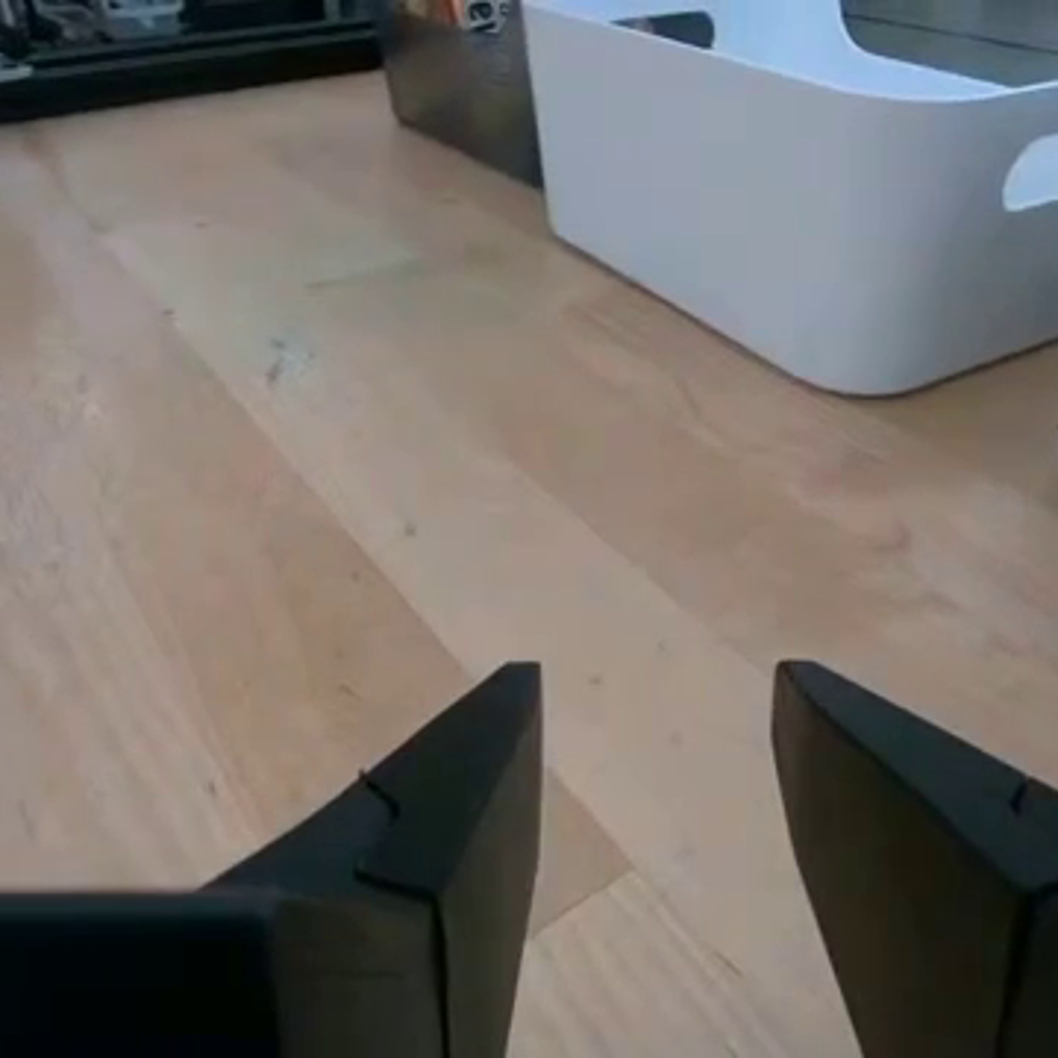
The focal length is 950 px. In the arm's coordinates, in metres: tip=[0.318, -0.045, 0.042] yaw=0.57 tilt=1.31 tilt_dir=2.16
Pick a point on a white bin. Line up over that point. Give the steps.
White bin: pixel (836, 195)
Where the gripper would land: (654, 948)
Offset right in the image ~ 0.059 m
Offset up in the image ~ 0.169 m
Image right, in the arm's axes = (cos(yaw), sin(yaw)) = (cos(0.57), sin(0.57)) = (0.842, 0.540)
Image up, in the arm's axes = (-sin(yaw), cos(yaw)) = (-0.540, 0.842)
Move = offset right * image right + offset up * image up = 0.059 * (0.842, 0.540) + 0.169 * (-0.540, 0.842) = (-0.042, 0.174) m
Target = tip + move = (0.318, -0.045) + (-0.042, 0.174) = (0.276, 0.129) m
Length of the move = sqrt((-0.042)**2 + 0.174**2) = 0.179 m
Lined up before moving (within 0.02 m)? 0.179 >= 0.02, so no
